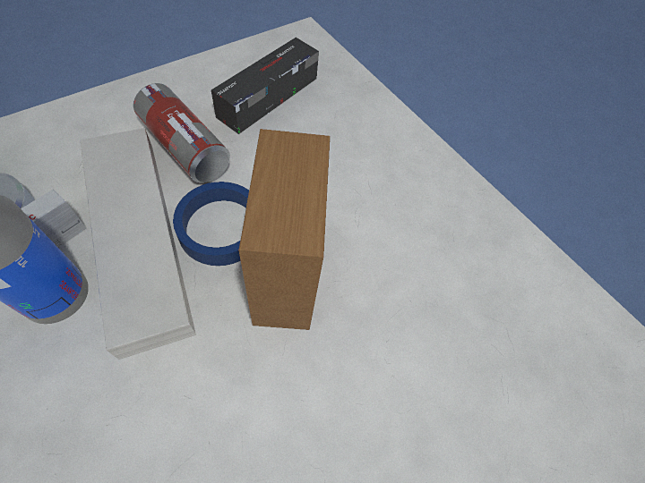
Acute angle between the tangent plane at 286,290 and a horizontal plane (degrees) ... 90°
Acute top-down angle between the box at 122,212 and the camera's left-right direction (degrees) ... 69°
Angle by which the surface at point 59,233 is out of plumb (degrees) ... 0°
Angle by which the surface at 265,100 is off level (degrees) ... 90°
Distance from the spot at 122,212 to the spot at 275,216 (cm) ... 21.7 cm
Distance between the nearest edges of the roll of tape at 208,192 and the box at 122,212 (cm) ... 0.5 cm
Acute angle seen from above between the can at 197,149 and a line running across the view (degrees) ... 49°
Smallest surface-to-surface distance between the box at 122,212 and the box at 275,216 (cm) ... 5.4 cm
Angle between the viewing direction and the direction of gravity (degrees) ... 31°
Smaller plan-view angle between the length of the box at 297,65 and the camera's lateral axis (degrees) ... 50°
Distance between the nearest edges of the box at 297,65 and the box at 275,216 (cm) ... 15.1 cm
